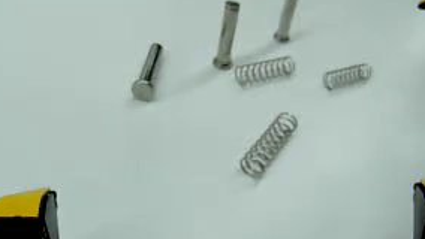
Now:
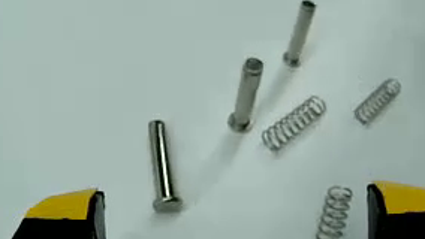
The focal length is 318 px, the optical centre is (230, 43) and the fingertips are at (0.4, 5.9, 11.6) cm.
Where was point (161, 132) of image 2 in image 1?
[157, 50]
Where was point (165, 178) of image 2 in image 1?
[147, 71]
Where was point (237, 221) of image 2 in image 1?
[194, 119]
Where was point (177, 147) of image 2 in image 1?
[165, 61]
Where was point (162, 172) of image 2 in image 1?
[148, 70]
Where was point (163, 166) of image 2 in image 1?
[149, 66]
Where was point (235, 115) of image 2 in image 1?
[219, 56]
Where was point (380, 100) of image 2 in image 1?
[350, 76]
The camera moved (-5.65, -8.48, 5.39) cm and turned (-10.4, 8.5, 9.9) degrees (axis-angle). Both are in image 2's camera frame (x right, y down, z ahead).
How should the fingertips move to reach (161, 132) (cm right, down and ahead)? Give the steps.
In image 1: (157, 50)
Lens distortion: small
Without the rotation = (157, 50) rotated by (10.4, -8.5, -9.9) degrees = (102, 9)
Disparity in y = 9 - 132 = -123 px
Pixels from centre = 9 - 43 = -34 px
Depth = (focal length * move down - pixels from centre * move ahead) / disparity = (318 * (-8.48) - (-34) * 5.39) / (-123) = (-2696.64 - (-183.26)) / (-123) = -2513.38 / (-123) = 20.4 cm
Right of the camera ~ -4.7 cm
Down from the camera ~ 6.0 cm
Offset = (right, down, depth) - fingertips = (-4.7, 6.0, 20.4) - (0.4, 5.9, 11.6) = (-5.1, 0.1, 8.8) cm
Between the fingers? no
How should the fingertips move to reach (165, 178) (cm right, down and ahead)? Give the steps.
In image 1: (147, 71)
Lens distortion: significant, but it mostly cancels in the depth
Without the rotation = (147, 71) rotated by (10.4, -8.5, -9.9) degrees = (96, 32)
Disparity in y = 32 - 178 = -146 px
Pixels from centre = 32 - 43 = -11 px
Depth = (focal length * move down - pixels from centre * move ahead) / disparity = (318 * (-8.48) - (-11) * 5.39) / (-146) = (-2696.64 - (-59.29)) / (-146) = -2637.35 / (-146) = 18.1 cm
Right of the camera ~ -4.1 cm
Down from the camera ~ 8.3 cm
Offset = (right, down, depth) - fingertips = (-4.1, 8.3, 18.1) - (0.4, 5.9, 11.6) = (-4.5, 2.4, 6.5) cm
Between the fingers? no
